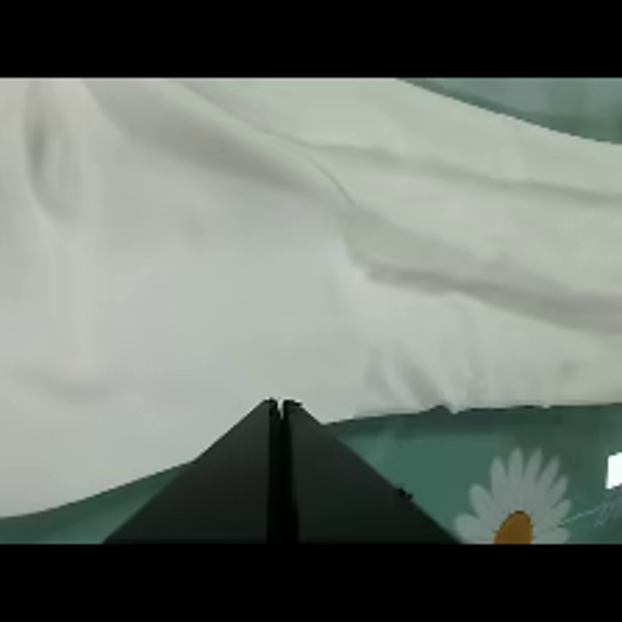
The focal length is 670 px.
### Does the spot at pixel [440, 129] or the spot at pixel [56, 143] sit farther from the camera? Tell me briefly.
Looks like the spot at pixel [440, 129].

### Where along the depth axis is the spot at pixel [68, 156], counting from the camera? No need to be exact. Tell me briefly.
0.25 m or so.

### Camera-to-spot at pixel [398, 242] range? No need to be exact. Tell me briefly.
0.34 m from the camera.

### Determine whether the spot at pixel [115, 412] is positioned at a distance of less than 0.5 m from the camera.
Yes.

